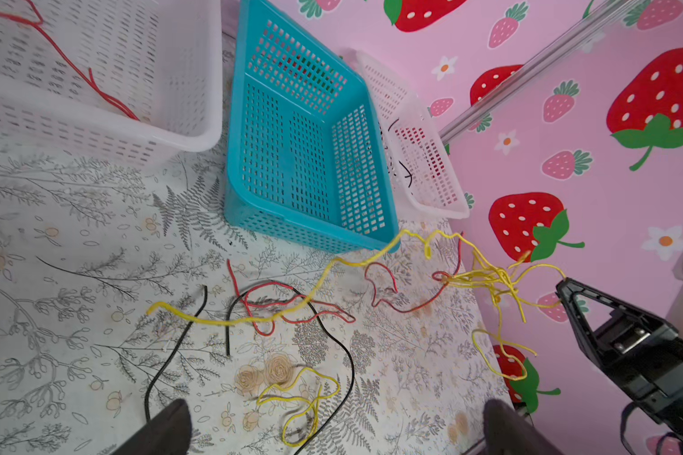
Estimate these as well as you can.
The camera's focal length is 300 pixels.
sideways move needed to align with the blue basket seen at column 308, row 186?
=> About 1.9 inches left.
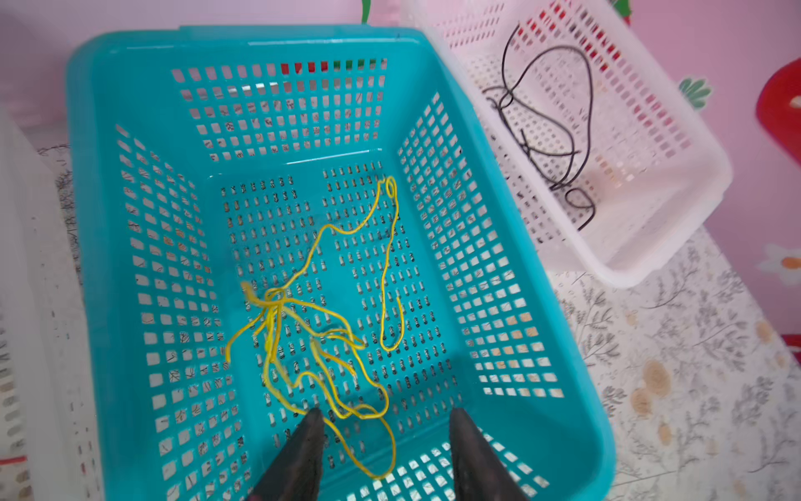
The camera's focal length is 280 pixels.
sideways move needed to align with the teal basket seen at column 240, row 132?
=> About 5.0 inches left.
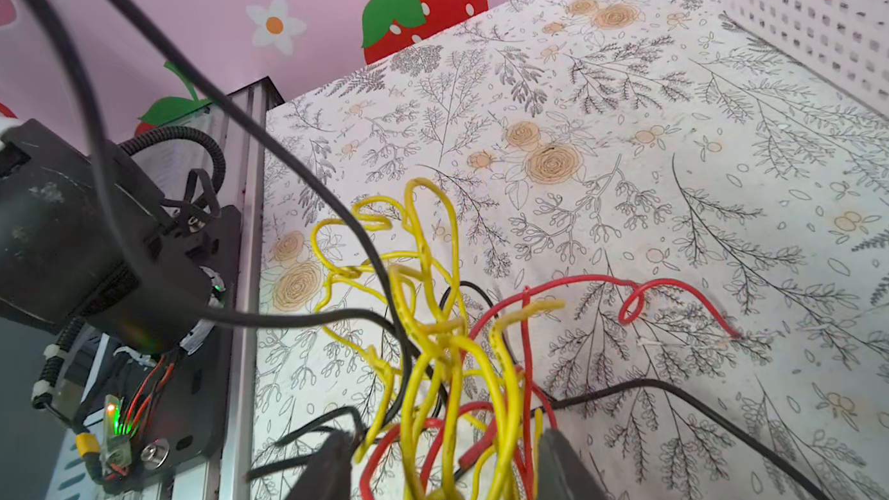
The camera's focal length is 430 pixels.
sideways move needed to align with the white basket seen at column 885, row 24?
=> About 8.8 inches right.
